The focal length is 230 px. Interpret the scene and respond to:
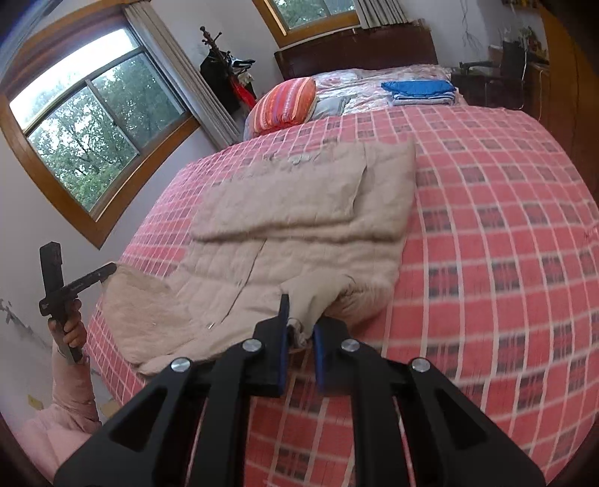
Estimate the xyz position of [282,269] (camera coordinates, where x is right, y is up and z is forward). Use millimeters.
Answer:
(-27, -35, 345)

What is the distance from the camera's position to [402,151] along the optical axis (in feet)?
1.112

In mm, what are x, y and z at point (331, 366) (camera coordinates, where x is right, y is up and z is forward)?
(11, -43, 74)

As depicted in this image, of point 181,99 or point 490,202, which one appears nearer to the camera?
point 490,202

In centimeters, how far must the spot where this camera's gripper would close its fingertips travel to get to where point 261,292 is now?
21.1

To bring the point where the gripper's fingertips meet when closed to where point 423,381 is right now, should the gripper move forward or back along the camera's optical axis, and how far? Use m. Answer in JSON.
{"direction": "back", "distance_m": 0.072}

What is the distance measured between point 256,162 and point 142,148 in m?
1.482

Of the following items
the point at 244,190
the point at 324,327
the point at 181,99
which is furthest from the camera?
the point at 181,99

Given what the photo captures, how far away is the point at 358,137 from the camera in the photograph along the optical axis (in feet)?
1.669

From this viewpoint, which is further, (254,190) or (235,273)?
(254,190)

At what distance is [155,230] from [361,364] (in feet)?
2.771

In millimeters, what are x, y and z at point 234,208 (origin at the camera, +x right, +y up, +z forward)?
(-139, 80, 470)

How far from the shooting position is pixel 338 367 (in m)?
0.074

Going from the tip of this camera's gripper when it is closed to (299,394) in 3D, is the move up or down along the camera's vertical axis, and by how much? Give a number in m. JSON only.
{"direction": "down", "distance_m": 0.143}

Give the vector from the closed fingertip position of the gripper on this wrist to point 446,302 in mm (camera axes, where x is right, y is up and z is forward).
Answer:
(174, -31, 101)

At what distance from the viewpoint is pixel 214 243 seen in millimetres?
460

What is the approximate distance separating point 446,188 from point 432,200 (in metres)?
0.039

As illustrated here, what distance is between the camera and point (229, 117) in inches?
75.82

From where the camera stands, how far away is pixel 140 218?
1385 millimetres

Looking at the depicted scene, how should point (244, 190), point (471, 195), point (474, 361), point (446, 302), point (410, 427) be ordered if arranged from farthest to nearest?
point (244, 190), point (471, 195), point (446, 302), point (474, 361), point (410, 427)

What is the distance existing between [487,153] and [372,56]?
2273mm

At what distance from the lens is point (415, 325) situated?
23.2cm

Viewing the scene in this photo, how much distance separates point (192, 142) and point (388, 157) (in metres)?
1.949

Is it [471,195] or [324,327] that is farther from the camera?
[471,195]

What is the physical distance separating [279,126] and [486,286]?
1.435 metres

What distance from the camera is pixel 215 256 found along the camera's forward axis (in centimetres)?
43.3

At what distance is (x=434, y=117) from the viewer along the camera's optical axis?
1.487ft
